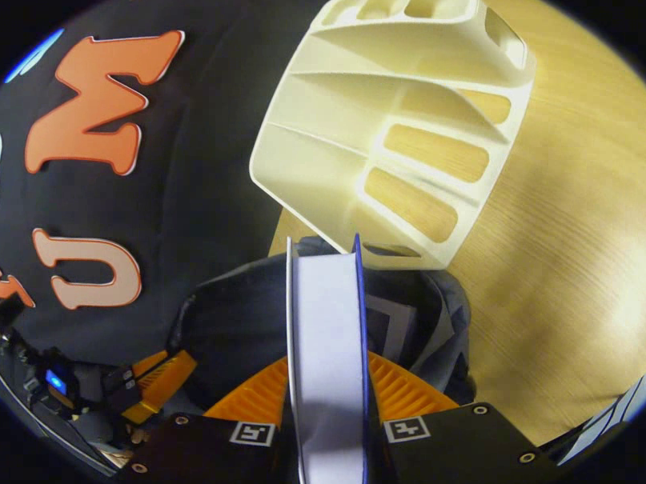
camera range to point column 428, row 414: 6.2cm
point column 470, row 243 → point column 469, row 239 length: 0.5cm
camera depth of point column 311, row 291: 11.4cm
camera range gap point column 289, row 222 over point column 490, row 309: 39.9cm
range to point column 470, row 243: 26.3cm
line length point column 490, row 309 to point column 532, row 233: 11.1cm
